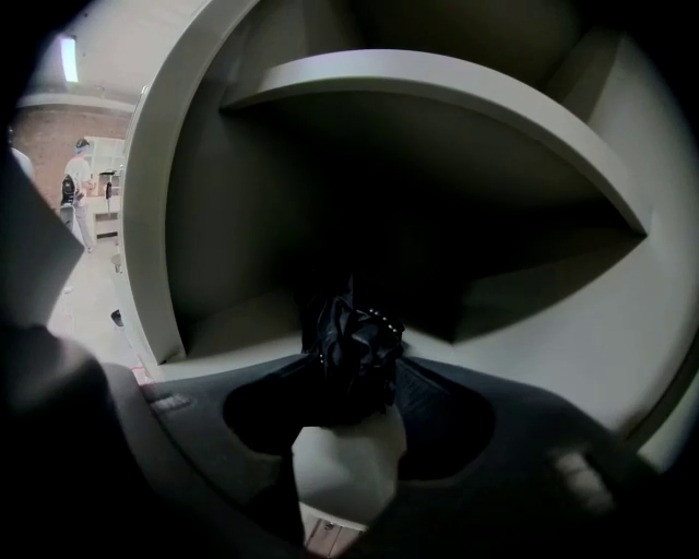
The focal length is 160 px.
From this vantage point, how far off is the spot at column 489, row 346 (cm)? 15.1 centimetres
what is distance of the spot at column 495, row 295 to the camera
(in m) 0.181 metres
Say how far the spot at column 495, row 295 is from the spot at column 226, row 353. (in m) 0.314 metres
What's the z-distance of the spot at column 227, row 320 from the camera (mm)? 146 millimetres
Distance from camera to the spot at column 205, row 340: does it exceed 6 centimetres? yep
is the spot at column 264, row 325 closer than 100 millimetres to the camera nope
